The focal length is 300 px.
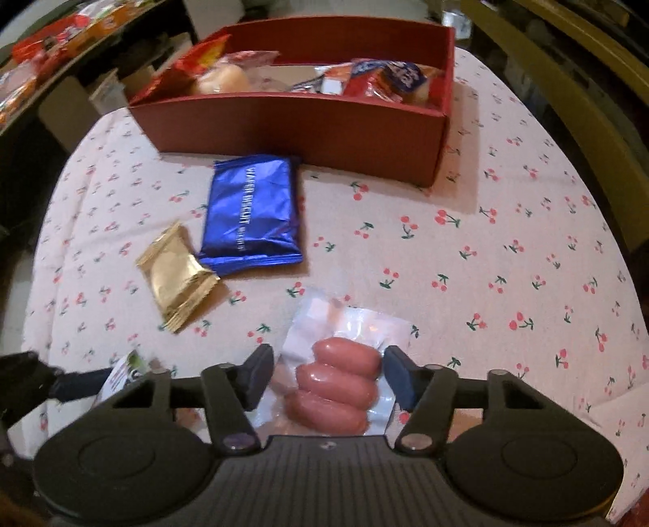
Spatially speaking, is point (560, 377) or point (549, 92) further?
point (549, 92)

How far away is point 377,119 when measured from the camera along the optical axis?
0.535ft

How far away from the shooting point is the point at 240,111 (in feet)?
0.62

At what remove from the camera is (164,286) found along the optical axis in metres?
0.19

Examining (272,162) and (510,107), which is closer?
(272,162)

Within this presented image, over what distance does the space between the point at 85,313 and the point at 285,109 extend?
9.16 inches

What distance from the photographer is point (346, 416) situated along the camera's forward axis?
0.411 feet

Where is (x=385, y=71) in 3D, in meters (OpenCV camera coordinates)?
(0.047, -0.172, 0.200)

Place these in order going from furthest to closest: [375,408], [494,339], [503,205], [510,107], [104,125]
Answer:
[104,125] > [510,107] > [503,205] > [494,339] > [375,408]

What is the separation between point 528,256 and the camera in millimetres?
177

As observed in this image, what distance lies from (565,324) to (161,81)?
0.36 m

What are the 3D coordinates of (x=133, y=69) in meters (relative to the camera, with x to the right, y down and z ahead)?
(-0.557, -0.610, 0.570)

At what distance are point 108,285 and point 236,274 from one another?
12.6 centimetres

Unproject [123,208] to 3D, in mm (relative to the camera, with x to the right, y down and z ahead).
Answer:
(-199, -72, 241)

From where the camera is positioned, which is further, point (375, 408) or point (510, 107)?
point (510, 107)

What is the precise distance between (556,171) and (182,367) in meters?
0.34

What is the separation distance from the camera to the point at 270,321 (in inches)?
7.15

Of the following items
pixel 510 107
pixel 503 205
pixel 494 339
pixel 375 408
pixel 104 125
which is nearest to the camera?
pixel 375 408

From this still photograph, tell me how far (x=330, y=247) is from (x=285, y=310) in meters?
0.05

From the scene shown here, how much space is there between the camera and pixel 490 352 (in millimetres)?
158

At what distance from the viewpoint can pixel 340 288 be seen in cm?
18.5

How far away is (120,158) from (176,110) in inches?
5.70

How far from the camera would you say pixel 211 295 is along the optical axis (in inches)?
7.59
